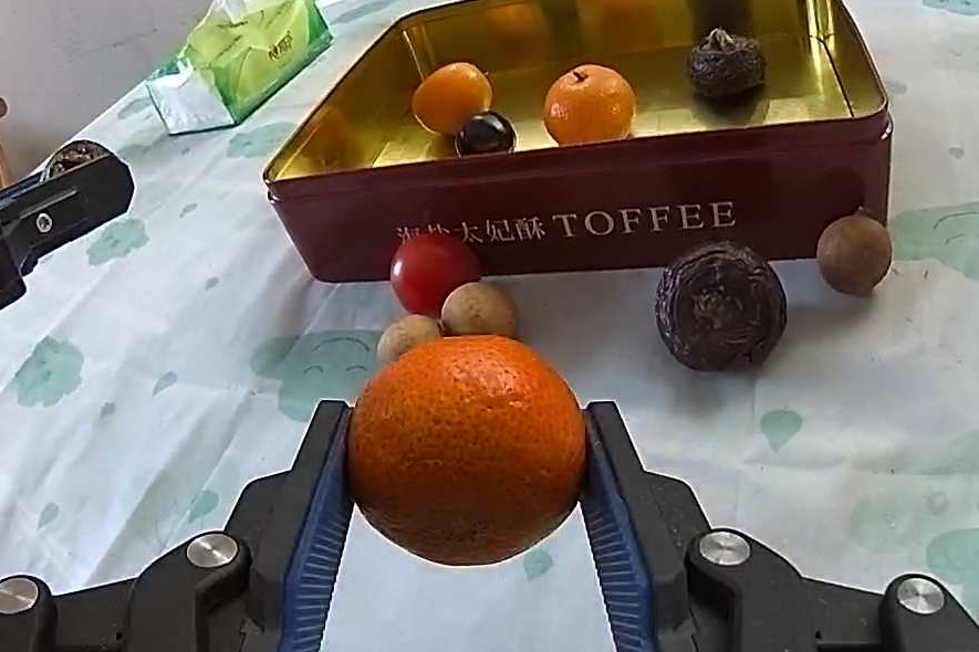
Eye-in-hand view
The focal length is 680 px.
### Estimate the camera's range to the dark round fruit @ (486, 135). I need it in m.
The camera is 0.300 m from the dark round fruit @ (486, 135).

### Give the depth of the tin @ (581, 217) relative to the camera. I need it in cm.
Close to 22.3 cm.

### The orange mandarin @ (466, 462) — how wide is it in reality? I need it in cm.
3.8 cm, roughly.

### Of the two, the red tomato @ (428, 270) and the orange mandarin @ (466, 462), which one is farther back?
Probably the red tomato.

